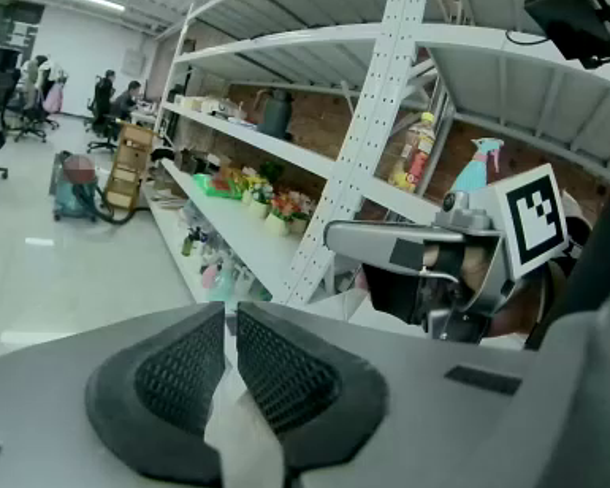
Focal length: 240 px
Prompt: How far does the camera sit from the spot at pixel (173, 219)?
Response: Roughly 65.3 in

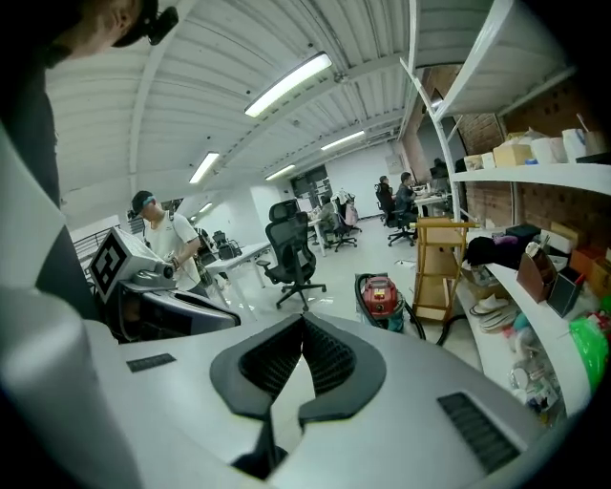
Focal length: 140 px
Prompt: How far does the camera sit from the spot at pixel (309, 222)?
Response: Roughly 116.6 in

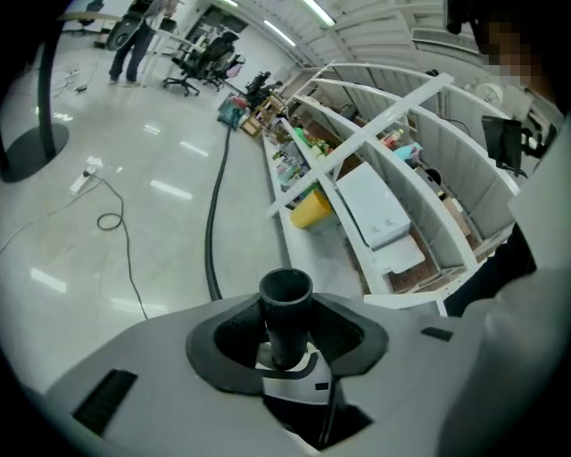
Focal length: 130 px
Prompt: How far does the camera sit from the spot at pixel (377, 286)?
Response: Roughly 20.8 in

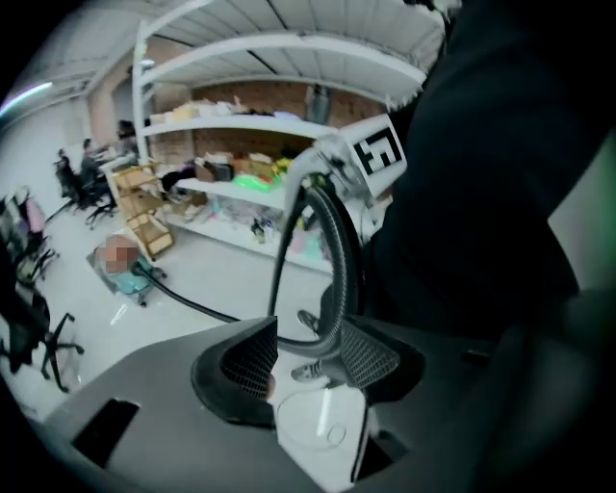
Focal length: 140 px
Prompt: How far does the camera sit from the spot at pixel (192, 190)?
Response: Roughly 45.7 in

